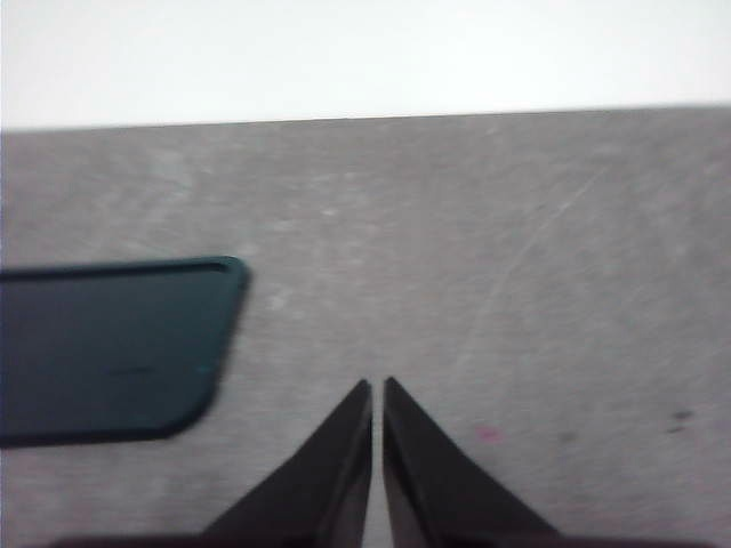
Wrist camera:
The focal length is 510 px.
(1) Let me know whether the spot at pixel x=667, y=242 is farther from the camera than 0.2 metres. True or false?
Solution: true
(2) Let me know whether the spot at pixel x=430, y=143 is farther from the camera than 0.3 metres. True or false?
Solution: true
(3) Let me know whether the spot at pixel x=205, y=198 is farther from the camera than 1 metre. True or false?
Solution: false
